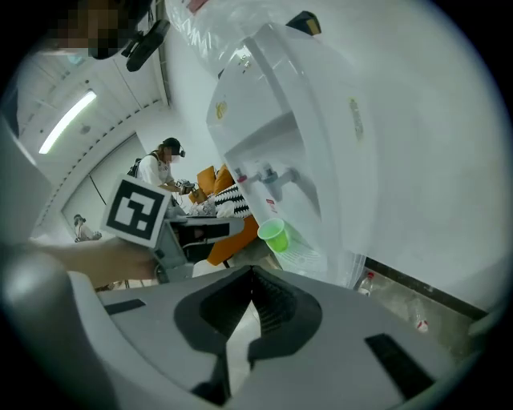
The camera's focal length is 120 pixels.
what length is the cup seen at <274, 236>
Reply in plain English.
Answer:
In the real world, the longest dimension of the cup seen at <274, 236> is about 9.6 centimeters.
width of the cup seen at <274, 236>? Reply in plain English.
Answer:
The physical width of the cup seen at <274, 236> comes out to 6.6 centimeters.
